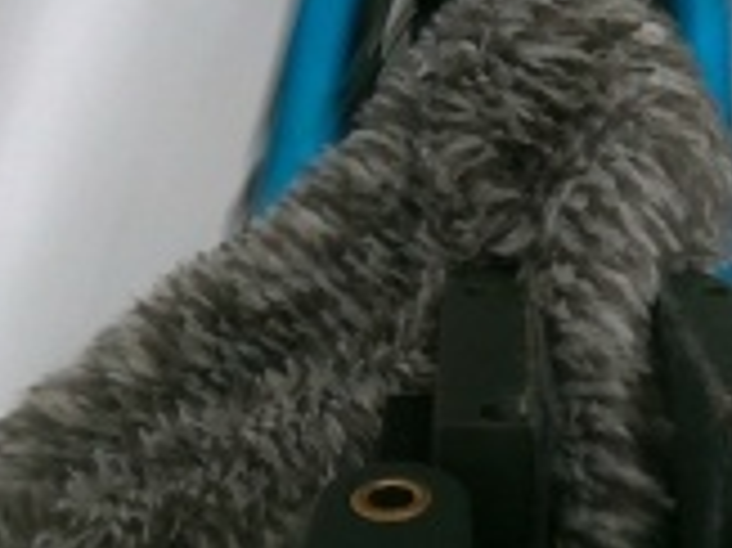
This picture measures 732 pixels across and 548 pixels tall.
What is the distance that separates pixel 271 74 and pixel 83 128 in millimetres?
31

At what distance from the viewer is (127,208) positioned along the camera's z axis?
0.156m

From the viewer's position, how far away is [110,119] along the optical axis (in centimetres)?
16.2

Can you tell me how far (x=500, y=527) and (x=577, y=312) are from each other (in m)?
0.025

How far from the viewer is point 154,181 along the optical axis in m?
0.157

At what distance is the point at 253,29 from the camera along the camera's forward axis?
16.6cm

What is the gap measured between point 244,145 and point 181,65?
0.019m

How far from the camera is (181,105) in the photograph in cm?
16.2

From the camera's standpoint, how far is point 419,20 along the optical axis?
147mm

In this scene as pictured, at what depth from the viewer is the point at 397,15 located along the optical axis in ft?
0.487

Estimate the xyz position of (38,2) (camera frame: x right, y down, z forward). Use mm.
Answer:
(-54, -46, 172)

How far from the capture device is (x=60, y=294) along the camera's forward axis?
0.498 feet

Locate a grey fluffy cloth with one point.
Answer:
(343, 307)

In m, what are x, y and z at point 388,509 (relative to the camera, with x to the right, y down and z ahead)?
(0.002, 0.017, 0.070)
